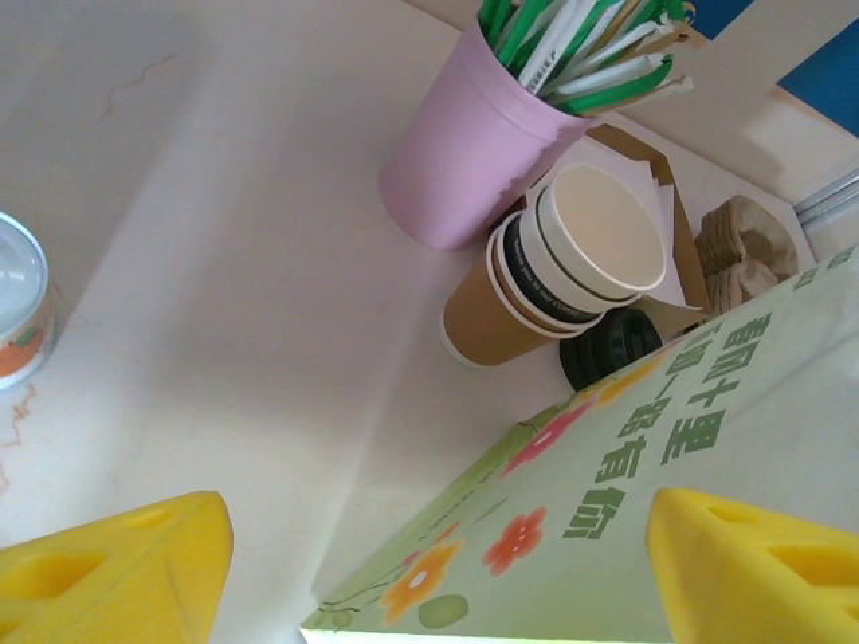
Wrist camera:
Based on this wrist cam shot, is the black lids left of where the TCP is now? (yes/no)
no
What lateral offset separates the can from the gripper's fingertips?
7.1 inches left
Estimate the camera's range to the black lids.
approximately 16.7 inches
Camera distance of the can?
approximately 8.8 inches
